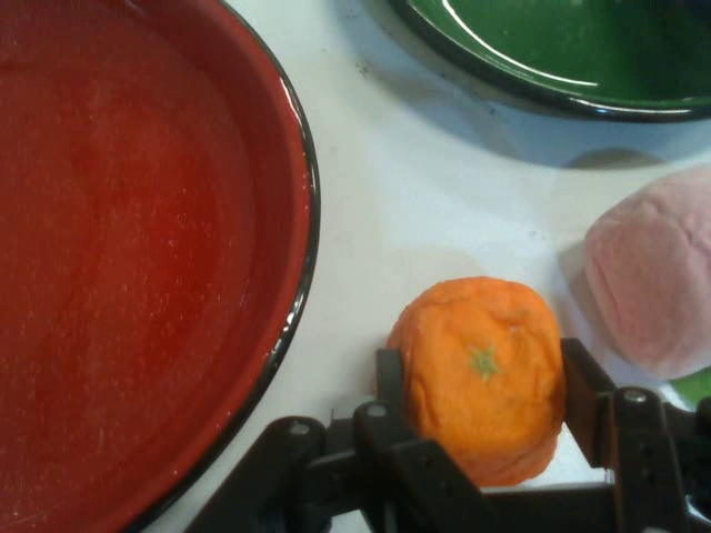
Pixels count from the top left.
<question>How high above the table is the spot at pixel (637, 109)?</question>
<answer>Its height is 2.8 cm.</answer>
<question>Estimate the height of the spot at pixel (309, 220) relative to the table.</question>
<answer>Its height is 3.6 cm.</answer>
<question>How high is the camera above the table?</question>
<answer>The camera is at 23.7 cm.</answer>
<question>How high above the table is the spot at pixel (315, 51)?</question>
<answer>Its height is 0.0 cm.</answer>
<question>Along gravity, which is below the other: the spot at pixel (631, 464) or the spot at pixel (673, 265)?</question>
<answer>It's the spot at pixel (673, 265).</answer>
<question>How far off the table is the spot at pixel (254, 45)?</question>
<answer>It's 3.9 cm up.</answer>
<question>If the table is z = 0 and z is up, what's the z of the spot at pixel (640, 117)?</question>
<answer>It's 2.4 cm up.</answer>
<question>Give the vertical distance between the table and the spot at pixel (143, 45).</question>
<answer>It's 1.7 cm up.</answer>
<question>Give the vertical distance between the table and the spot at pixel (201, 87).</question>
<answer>It's 1.8 cm up.</answer>
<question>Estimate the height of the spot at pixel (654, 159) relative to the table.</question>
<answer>Its height is 0.0 cm.</answer>
